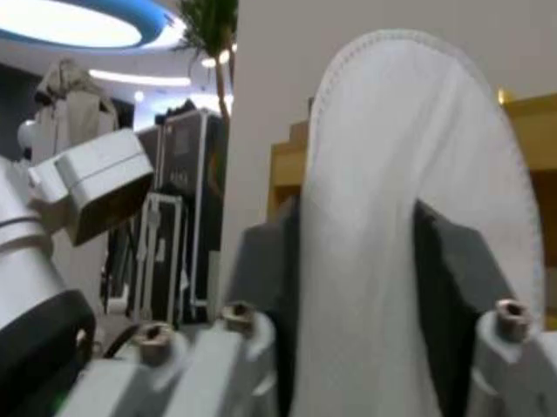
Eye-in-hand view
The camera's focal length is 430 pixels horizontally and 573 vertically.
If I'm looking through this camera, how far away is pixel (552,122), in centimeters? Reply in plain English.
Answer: Depth: 69 centimetres.
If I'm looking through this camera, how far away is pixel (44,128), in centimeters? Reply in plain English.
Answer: Depth: 232 centimetres.
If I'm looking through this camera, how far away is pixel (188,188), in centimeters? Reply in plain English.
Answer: Depth: 322 centimetres.
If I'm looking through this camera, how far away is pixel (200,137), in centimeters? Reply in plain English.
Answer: Depth: 318 centimetres.
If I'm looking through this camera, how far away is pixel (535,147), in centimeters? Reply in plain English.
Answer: Depth: 72 centimetres.
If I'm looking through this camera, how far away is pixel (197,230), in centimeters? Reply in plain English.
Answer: Depth: 293 centimetres.
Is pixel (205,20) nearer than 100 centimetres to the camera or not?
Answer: no
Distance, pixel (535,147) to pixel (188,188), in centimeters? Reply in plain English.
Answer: I get 273 centimetres.
